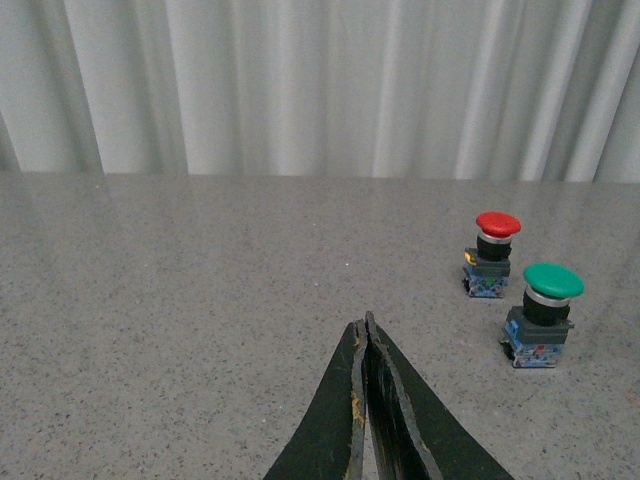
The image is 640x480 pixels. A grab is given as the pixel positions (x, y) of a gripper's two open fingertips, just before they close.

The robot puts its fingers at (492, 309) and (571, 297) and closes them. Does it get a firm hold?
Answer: Yes

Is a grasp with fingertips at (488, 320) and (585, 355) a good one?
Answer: No

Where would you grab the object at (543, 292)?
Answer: [[499, 297], [589, 326]]

